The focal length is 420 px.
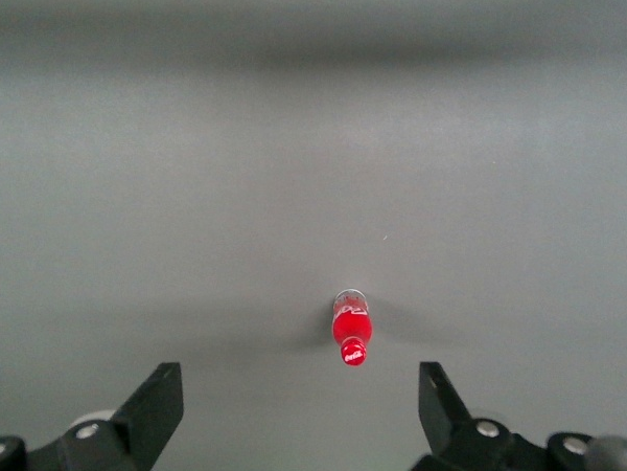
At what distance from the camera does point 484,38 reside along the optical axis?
22.38 inches

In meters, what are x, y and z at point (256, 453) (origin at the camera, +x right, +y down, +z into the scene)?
(-0.094, 0.360, 0.698)

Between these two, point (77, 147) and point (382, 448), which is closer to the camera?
point (77, 147)

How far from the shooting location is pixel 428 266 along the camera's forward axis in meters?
0.625

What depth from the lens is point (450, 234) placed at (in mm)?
615

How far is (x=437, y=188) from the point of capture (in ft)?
1.981

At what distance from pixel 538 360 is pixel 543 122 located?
1.182 ft

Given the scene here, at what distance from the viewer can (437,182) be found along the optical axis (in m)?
0.603

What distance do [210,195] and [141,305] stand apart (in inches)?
8.12

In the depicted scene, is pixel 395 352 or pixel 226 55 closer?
pixel 226 55

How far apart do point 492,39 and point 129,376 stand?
750 mm

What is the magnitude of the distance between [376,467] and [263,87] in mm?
631

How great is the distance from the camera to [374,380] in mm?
658

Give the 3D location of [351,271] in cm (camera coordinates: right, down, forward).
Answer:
(5.8, 5.5, 63.1)

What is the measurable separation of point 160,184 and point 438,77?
0.432m

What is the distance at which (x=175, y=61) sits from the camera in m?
0.592

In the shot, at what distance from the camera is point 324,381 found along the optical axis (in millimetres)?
661

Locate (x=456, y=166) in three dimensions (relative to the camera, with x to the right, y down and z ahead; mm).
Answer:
(208, -100, 597)

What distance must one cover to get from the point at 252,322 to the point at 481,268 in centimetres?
35.9

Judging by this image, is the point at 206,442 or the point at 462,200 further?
the point at 206,442

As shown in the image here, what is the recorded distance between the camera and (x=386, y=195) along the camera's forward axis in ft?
2.000
